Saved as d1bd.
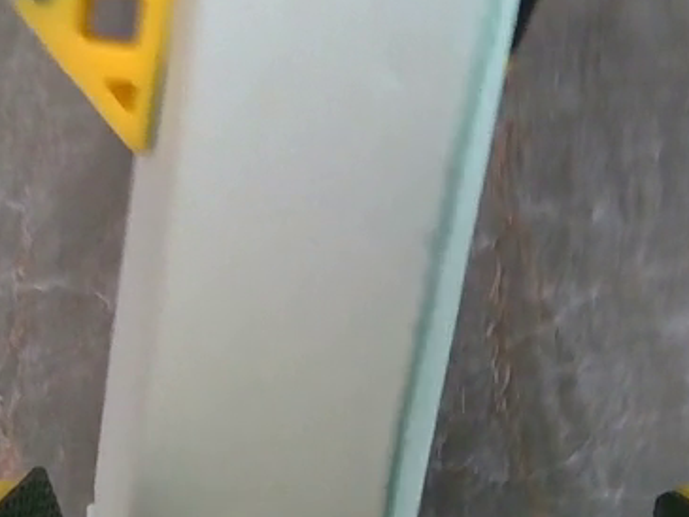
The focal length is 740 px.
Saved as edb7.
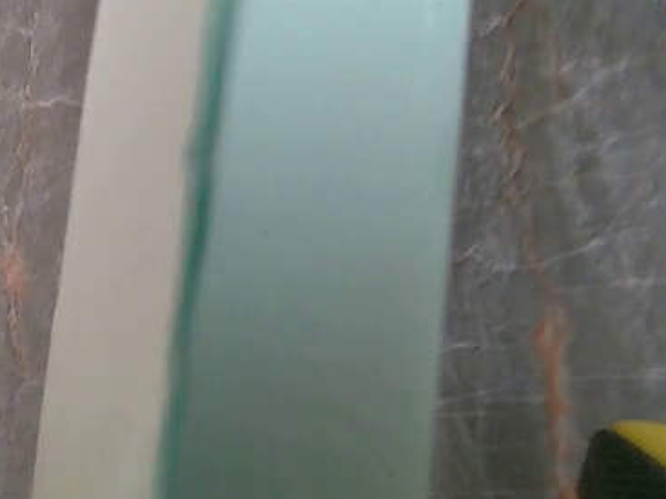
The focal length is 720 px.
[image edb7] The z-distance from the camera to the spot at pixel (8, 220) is 237 millimetres.
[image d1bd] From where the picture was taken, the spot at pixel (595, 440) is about 185 millimetres away.
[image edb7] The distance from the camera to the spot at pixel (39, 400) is 214 millimetres.
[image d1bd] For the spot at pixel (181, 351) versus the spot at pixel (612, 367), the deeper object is the spot at pixel (612, 367).
